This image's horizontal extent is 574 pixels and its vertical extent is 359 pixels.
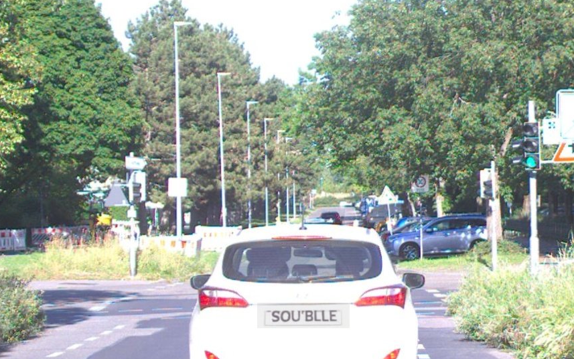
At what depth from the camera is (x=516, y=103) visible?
7088cm

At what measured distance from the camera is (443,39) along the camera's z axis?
75.2m

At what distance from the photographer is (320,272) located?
1703cm

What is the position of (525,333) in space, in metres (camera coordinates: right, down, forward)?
(2.87, 1.84, 27.54)

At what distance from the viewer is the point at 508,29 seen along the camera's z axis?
239 ft

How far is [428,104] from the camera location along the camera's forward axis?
3029 inches

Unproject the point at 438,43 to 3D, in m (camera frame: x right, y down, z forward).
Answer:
(4.92, -4.37, 74.49)

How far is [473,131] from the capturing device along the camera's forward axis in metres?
71.5

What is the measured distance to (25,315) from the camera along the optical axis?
30.4 metres

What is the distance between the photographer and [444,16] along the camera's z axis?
72323 mm

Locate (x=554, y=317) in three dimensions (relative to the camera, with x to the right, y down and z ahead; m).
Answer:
(2.95, 1.52, 25.21)

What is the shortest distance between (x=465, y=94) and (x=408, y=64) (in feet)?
7.17

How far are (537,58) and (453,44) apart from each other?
3.33 metres

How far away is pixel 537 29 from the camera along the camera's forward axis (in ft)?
243
